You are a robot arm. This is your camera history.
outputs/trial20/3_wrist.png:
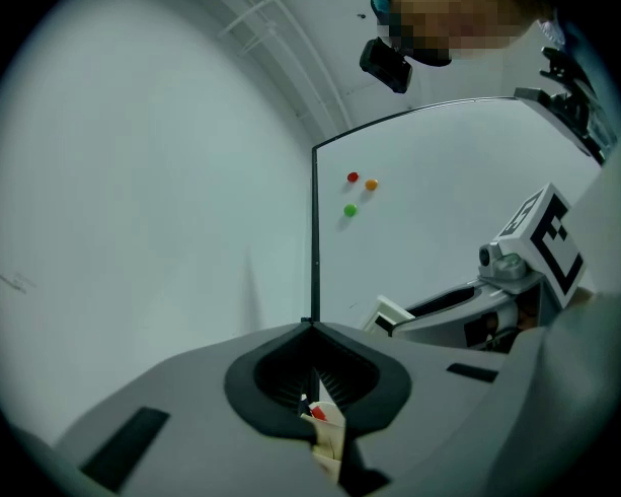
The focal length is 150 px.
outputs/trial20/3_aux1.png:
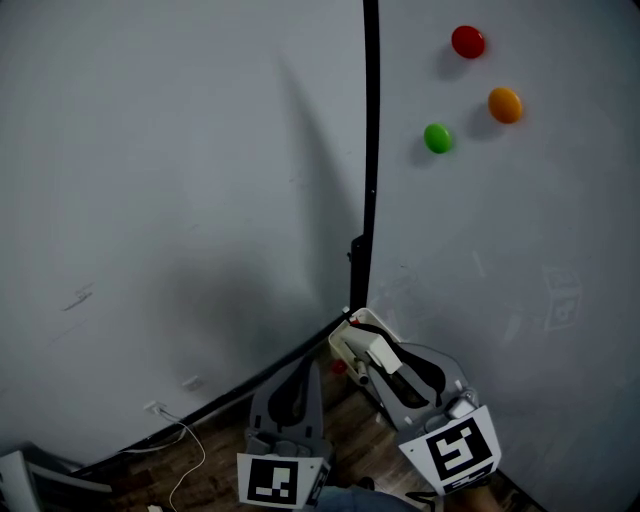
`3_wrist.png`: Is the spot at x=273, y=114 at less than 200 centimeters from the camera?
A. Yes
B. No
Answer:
A.
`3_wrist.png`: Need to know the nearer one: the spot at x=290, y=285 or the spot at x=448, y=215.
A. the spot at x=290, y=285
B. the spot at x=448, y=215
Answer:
B.
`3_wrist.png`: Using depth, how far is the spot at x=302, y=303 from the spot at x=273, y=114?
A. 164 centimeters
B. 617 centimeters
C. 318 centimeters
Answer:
A.
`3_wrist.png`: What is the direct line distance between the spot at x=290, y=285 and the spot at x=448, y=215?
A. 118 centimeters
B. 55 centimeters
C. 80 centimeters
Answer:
C.
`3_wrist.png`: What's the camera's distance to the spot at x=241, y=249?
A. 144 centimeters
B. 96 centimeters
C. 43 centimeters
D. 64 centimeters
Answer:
D.
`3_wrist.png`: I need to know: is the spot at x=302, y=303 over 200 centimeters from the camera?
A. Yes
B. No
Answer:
B.
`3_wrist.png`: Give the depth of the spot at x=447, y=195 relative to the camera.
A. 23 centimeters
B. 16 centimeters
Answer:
A.
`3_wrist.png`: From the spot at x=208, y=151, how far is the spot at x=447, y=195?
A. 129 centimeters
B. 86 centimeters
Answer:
B.
